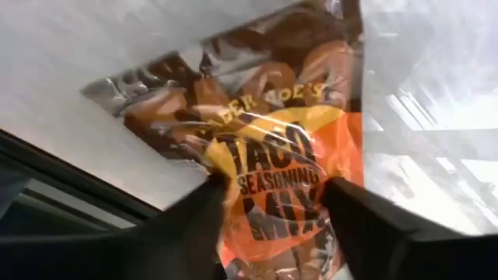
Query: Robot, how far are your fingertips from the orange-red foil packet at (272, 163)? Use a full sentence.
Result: Measured at the fingertips, my distance to the orange-red foil packet at (272, 163) is 1.8 cm.
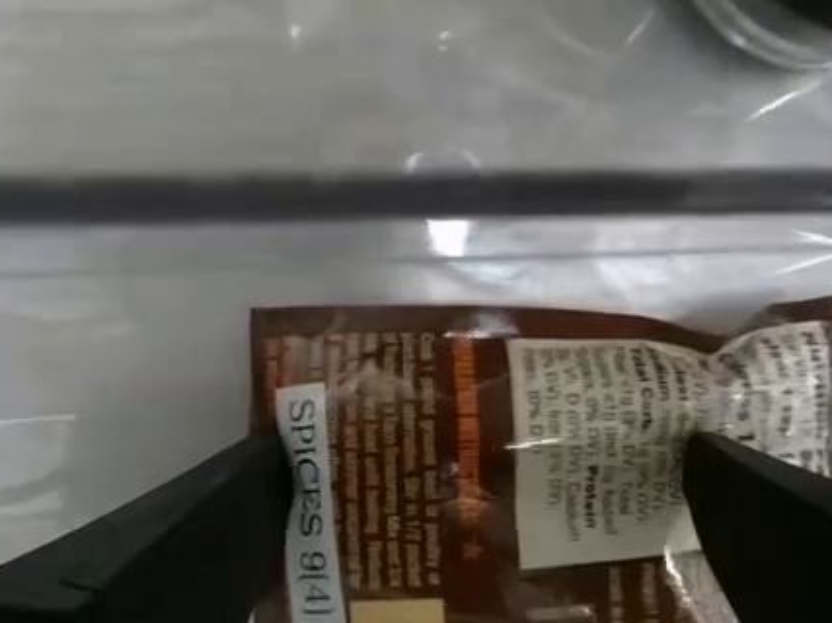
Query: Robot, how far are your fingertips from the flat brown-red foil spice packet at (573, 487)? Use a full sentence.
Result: Measured at the fingertips, my distance to the flat brown-red foil spice packet at (573, 487) is 1.6 cm.
